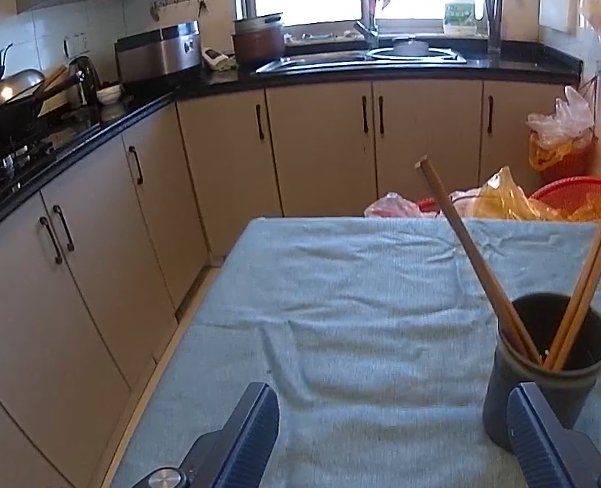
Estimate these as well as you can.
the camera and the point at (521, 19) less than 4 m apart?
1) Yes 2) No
1
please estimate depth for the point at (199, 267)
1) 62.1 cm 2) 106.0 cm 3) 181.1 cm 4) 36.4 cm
3
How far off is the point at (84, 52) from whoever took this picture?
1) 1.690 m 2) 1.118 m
1
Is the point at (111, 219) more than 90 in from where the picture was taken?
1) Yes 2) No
2
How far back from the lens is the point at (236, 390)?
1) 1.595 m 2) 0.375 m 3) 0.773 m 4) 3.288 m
2
